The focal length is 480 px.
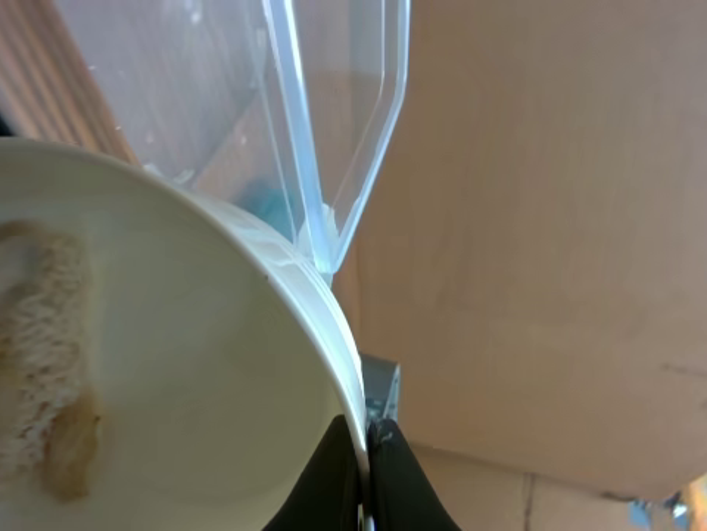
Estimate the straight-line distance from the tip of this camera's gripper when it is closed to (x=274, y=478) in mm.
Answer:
49

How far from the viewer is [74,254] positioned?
11.7 cm

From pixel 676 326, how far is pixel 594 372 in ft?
0.62

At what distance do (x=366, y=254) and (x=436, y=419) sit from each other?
0.62 meters

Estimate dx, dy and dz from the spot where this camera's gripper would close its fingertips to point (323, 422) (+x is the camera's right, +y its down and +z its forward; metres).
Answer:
(-0.009, 0.006, 0.028)

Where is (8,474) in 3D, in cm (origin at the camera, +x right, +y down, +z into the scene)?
(-8.9, 5.4, 12.4)

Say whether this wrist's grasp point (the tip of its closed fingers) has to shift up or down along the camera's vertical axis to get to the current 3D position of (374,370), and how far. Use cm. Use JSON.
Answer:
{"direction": "down", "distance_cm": 12.3}

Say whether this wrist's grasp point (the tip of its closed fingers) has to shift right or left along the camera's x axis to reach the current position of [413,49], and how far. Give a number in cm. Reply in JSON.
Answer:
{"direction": "right", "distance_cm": 6.4}

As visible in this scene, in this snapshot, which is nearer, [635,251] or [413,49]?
[413,49]

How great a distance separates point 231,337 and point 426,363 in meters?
0.94

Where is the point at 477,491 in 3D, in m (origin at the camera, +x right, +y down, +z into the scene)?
(0.344, 0.626, 1.308)

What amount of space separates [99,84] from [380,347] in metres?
0.88

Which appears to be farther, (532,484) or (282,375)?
(532,484)

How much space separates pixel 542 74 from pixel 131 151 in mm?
434

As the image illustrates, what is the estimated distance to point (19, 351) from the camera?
0.12 m

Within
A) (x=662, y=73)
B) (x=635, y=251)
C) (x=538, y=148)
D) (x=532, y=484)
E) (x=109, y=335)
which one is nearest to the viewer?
(x=109, y=335)

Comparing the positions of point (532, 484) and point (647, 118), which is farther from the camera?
point (532, 484)

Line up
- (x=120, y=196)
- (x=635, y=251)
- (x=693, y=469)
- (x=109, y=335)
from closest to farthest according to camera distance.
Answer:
(x=120, y=196), (x=109, y=335), (x=635, y=251), (x=693, y=469)

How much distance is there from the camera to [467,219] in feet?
2.23

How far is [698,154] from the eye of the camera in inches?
20.05

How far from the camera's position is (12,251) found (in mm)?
113

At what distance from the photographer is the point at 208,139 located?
0.29m

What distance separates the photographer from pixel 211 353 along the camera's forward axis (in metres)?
0.13

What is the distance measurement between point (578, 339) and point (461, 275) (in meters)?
0.24

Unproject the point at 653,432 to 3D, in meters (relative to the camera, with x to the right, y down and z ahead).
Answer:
(0.617, 0.344, 0.962)

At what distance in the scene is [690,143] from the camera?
19.85 inches

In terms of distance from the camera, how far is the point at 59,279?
120 mm
